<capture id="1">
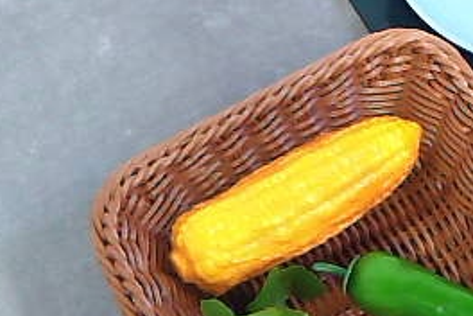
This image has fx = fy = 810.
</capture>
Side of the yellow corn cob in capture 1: right.
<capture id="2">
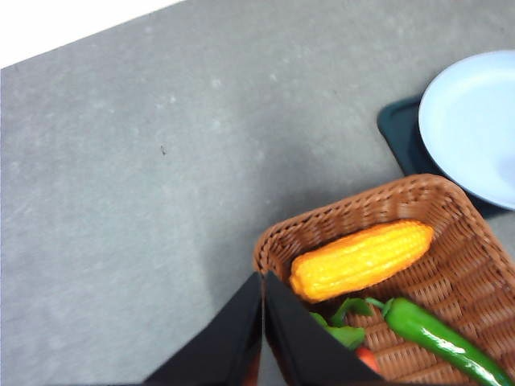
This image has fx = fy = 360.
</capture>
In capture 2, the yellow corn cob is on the right.
